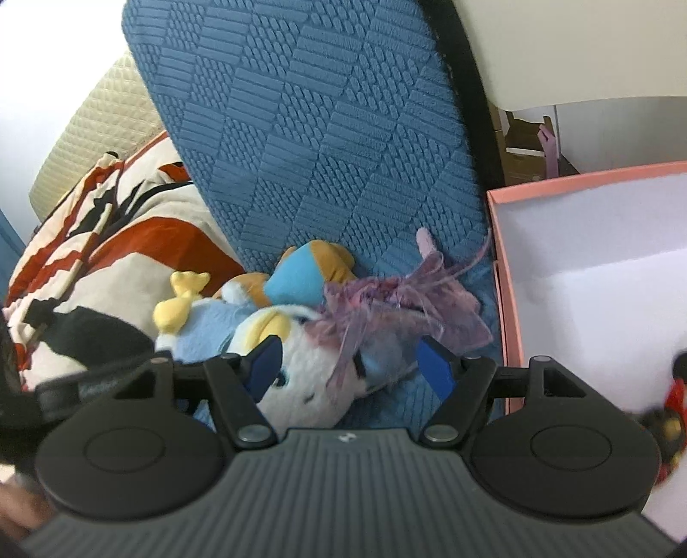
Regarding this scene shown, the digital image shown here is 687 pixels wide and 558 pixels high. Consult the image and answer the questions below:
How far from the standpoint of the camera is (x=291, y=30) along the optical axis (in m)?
0.23

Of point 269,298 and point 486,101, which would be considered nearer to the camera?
point 486,101

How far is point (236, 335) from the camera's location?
9.95 inches

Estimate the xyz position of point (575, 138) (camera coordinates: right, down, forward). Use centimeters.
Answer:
(66.4, -38.5, 72.0)

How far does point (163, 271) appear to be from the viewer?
382 millimetres

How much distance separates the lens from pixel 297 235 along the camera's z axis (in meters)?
0.41

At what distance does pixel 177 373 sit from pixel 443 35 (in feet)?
0.88

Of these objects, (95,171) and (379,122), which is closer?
(379,122)

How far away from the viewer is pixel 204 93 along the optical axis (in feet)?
0.96

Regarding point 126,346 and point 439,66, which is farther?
point 126,346

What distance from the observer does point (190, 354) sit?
253 mm

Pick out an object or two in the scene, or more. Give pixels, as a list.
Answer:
- pink box [510,309]

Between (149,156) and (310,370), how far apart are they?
2.313 feet

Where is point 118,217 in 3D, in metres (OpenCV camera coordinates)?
(-0.597, -0.127, 0.640)

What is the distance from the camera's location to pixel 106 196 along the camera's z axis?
2.183 feet

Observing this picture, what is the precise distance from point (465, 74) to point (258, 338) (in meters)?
0.26

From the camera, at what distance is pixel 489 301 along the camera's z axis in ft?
0.97

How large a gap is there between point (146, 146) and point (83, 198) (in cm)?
28.3
